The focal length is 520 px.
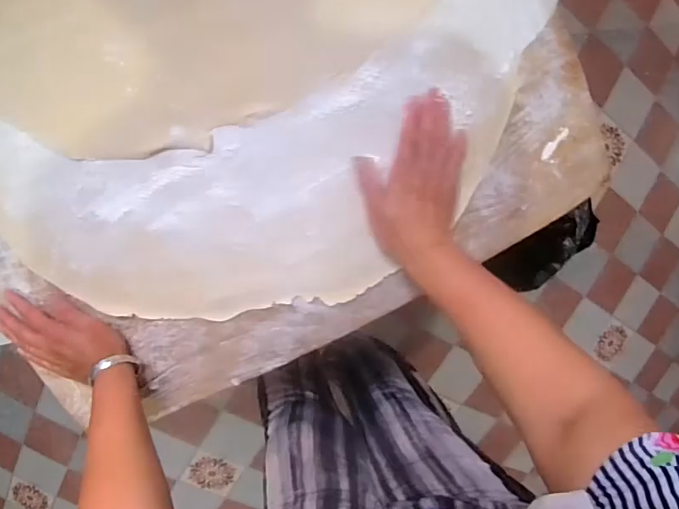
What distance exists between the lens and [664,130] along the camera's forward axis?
4.072 feet

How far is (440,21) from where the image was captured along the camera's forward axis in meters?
0.487

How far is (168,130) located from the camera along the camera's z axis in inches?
18.62

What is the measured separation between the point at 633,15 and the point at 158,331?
1.334 meters

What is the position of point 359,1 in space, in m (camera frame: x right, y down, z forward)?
(0.019, -0.248, 0.467)

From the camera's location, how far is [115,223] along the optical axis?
495 millimetres

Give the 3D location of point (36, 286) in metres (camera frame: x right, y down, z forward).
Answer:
(-0.336, 0.042, 0.505)

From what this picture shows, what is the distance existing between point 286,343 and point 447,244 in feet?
0.707

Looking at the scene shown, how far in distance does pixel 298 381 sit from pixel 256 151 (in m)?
0.466

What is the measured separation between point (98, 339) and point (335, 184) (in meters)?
0.303

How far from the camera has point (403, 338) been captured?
1.143 m

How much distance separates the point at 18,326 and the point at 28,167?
183 millimetres

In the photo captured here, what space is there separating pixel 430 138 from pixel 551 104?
16.5 cm

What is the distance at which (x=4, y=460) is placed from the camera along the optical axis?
119.6 cm

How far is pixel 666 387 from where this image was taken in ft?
5.221

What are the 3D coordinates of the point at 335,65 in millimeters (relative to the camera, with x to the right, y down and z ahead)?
(-4, -185, 484)

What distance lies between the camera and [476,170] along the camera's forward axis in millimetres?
549

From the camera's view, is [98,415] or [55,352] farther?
[55,352]

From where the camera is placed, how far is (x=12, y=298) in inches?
19.61

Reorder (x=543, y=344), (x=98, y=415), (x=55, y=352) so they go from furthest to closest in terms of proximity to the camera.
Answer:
(x=55, y=352) > (x=98, y=415) > (x=543, y=344)

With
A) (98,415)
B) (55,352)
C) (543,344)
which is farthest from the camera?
(55,352)

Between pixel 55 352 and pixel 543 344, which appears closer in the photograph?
pixel 543 344
